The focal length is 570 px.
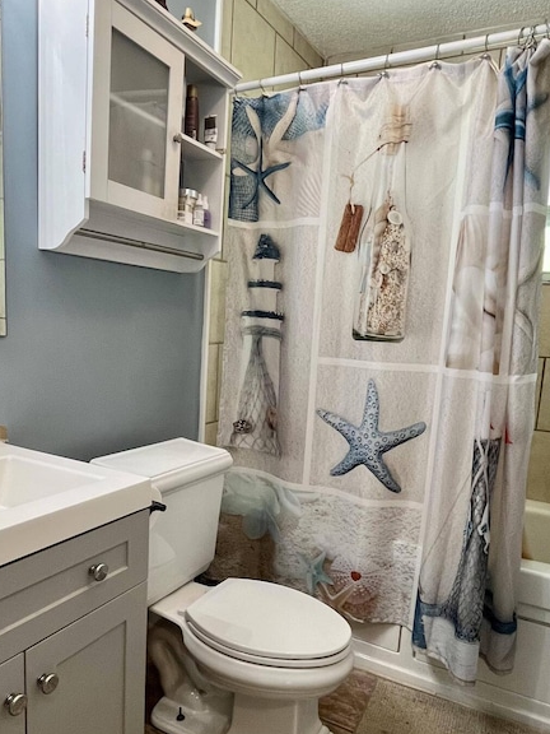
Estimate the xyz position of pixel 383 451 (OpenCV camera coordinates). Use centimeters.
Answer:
(35, 28, 184)

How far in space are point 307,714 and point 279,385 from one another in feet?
3.39

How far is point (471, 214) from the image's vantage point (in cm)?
168

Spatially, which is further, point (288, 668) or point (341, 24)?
point (341, 24)

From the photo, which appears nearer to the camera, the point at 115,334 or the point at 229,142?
the point at 115,334

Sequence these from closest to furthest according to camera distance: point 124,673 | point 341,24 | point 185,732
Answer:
1. point 124,673
2. point 185,732
3. point 341,24

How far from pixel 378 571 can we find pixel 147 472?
89cm

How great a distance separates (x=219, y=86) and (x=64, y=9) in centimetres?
53

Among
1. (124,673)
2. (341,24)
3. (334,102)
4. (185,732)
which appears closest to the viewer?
(124,673)

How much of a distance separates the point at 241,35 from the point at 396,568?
1.91 metres

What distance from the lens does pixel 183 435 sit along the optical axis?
2026mm

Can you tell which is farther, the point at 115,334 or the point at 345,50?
the point at 345,50

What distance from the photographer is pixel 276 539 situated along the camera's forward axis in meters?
2.04

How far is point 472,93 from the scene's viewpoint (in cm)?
171

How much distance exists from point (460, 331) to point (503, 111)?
1.96ft

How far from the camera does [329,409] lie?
192 centimetres

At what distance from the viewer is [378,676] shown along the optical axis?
1.94m

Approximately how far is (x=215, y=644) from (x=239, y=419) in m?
0.86

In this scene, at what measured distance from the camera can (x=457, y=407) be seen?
1712mm

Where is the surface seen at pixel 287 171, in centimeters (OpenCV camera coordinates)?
(4, -65, 198)

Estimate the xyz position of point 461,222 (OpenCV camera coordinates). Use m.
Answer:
(0.54, -0.41, 1.70)

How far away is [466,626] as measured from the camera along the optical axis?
1.65m

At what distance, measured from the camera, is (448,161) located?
5.74 feet
